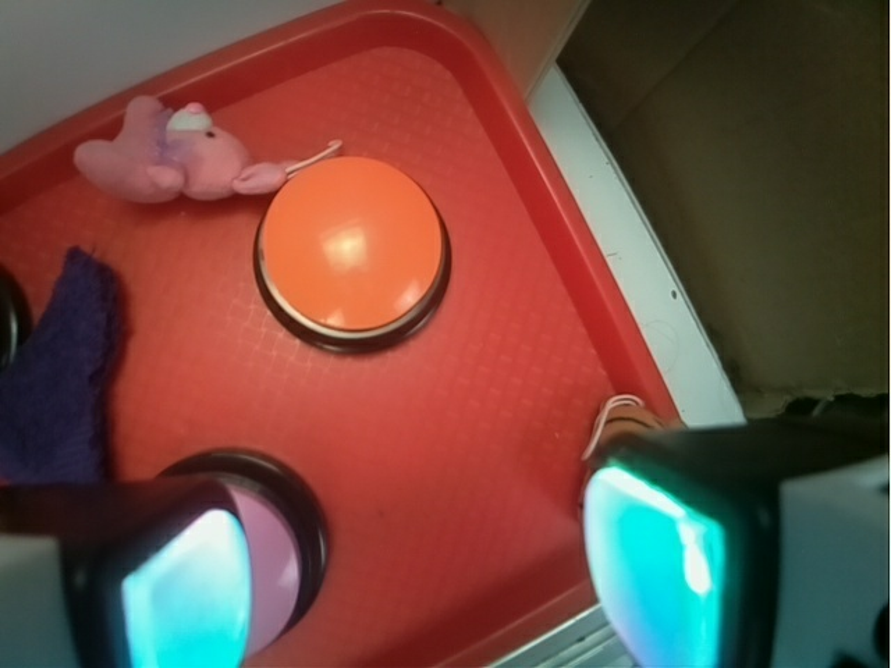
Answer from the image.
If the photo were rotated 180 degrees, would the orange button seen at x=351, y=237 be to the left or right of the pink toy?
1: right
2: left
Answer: 2
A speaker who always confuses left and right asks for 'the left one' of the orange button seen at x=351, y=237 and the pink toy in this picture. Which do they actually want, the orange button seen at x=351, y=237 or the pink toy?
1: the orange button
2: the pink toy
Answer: 1
